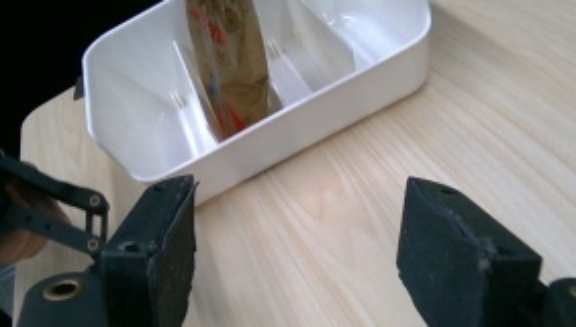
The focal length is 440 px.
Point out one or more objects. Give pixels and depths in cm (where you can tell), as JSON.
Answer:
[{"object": "packet", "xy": [225, 31], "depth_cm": 27.2}, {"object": "bin", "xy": [374, 62]}]

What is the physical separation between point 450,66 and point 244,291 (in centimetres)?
22.2

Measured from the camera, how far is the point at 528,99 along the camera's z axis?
29.9 cm

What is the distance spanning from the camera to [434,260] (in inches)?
3.52

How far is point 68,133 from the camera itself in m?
0.455

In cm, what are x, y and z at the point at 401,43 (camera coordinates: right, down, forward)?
(8.8, -9.3, 35.8)

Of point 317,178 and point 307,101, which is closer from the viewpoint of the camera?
point 307,101

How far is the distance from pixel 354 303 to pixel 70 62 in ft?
3.114

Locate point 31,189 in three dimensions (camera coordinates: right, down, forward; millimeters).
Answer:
(-132, 13, 218)

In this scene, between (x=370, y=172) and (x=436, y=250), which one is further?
(x=370, y=172)

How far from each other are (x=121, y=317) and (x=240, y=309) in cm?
20.6

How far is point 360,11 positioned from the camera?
39.9cm

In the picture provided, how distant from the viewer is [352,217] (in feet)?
0.924

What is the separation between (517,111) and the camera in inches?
11.64

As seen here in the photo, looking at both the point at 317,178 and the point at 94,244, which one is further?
the point at 317,178

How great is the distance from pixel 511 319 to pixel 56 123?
50.4 cm

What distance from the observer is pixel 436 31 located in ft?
1.213

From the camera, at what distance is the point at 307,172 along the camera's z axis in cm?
31.7
